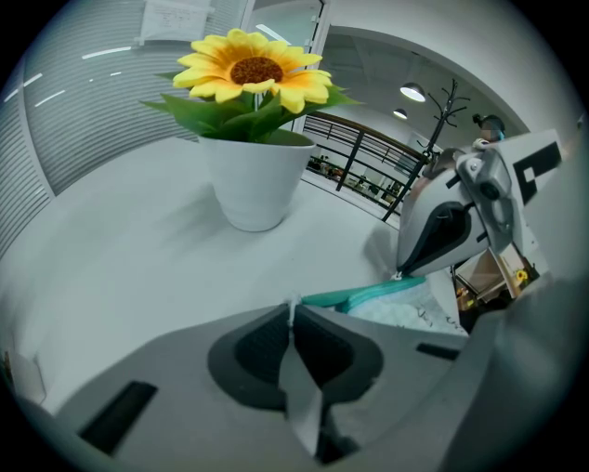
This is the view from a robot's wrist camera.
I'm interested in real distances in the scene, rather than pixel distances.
As the crow flies, pixel column 364, row 141 to pixel column 352, row 306 is 3636 mm.
Along the camera's viewing axis, pixel column 405, row 141 is 2191 mm out.
Between pixel column 365, row 154 and pixel column 311, row 329, the nearer to the camera turns out to be pixel column 311, row 329.
Along the camera's viewing axis, pixel column 346, row 229 is 196 mm out.
